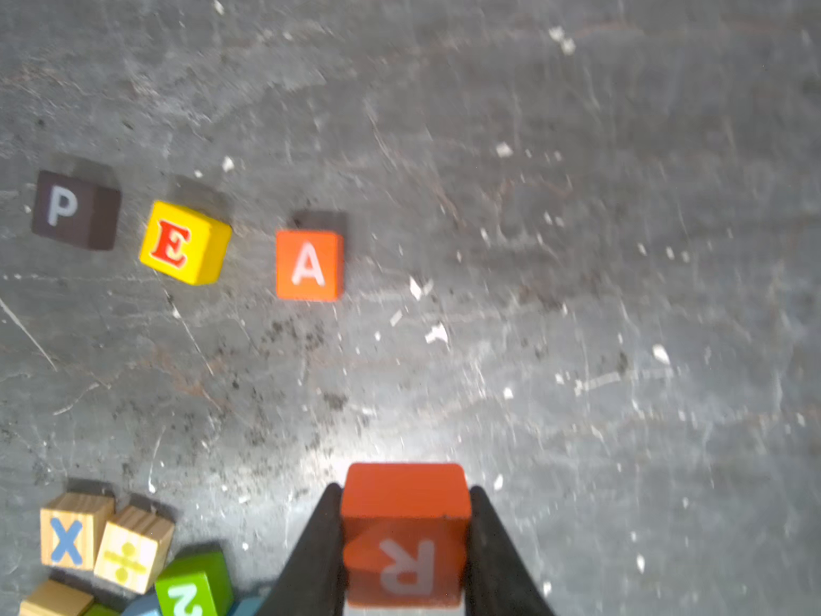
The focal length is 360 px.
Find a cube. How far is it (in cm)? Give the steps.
Position in the image: (74, 517)
Edges: (40, 527), (102, 534)
Size in the image = sqrt((102 - 40)^2 + (534 - 527)^2) = 62 px
Physical size: about 3.2 cm
Depth = focal length * physical size / size in the image = 360 * 3.2 / 62 = 18.6 cm
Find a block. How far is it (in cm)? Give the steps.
Position in the image: (406, 506)
Edges: (344, 535), (466, 535)
Size in the image = 466 - 344 = 122 px
Physical size: about 2.6 cm
Depth = focal length * physical size / size in the image = 360 * 2.6 / 122 = 7.7 cm
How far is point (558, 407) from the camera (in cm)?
18.2
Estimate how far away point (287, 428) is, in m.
0.19
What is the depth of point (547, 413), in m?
0.18
